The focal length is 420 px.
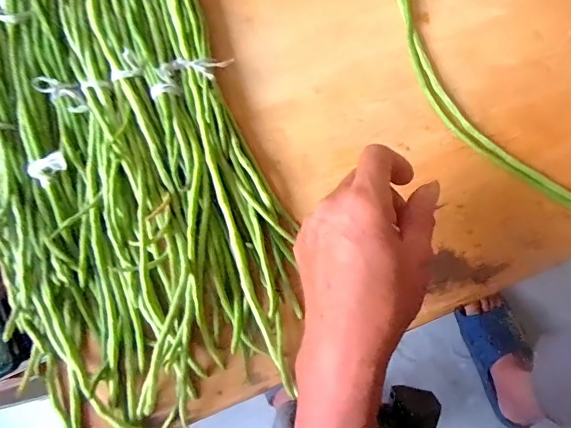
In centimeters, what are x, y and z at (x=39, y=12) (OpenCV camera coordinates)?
(-24.9, -20.8, 47.9)

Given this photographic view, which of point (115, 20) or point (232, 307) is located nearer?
point (232, 307)

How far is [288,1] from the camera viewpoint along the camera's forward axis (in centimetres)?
45.7

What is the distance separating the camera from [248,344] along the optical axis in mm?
379

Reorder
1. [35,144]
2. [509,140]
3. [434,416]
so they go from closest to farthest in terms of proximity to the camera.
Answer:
[434,416]
[509,140]
[35,144]

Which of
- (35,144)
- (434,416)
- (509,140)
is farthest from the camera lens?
(35,144)

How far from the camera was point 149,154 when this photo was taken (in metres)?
0.417

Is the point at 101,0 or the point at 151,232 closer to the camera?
the point at 151,232

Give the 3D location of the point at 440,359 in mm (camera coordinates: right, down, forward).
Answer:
(291, 271, 740)

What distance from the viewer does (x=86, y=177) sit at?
0.424 m

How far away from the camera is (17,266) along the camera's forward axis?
41.5 centimetres

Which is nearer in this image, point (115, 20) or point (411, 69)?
point (411, 69)

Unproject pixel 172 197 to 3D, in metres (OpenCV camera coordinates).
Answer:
(-0.101, -0.015, 0.408)

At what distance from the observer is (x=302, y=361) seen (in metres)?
0.256

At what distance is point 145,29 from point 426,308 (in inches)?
15.45

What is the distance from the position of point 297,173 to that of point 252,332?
155 millimetres

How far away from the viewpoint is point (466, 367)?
73.6cm

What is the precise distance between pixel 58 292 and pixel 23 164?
12.9cm

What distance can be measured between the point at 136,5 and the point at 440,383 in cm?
73.3

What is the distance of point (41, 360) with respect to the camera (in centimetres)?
40.7

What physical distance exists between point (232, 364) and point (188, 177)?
17.5cm

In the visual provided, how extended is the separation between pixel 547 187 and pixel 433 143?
11.4cm

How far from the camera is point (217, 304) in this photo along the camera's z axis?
1.262ft
